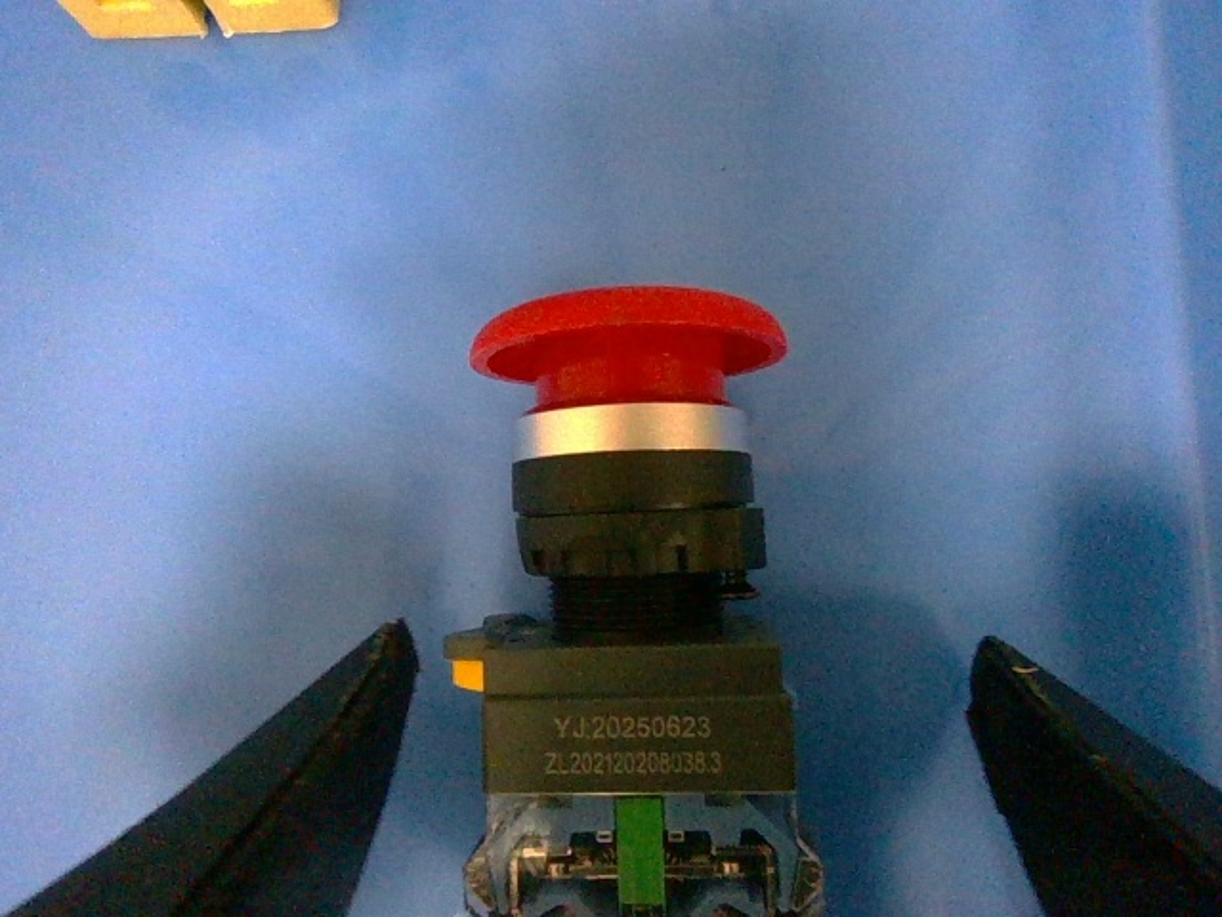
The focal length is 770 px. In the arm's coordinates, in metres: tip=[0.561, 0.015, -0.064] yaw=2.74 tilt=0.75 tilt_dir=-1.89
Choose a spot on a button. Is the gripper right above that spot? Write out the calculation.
Button: at (631, 354)
Spot straight below the gripper: (677, 630)
Gap right in the picture ≈ -0.005 m
Gap up in the picture ≈ 0.028 m
Picture right, in the arm's axes = (cos(yaw), sin(yaw)) = (cos(2.74), sin(2.74)) = (-0.920, 0.391)
Picture up, in the arm's axes = (-sin(yaw), cos(yaw)) = (-0.391, -0.920)
Move = gap right * picture right + gap up * picture up = -0.005 * (-0.920, 0.391) + 0.028 * (-0.391, -0.920) = (-0.006, -0.028) m
New position = tip + move = (0.561, 0.015) + (-0.006, -0.028) = (0.555, -0.013) m
Distance to move = sqrt((-0.006)^2 + (-0.028)^2) = 0.029 m
Lined up (within 0.02 m)? 0.029 >= 0.02, so no
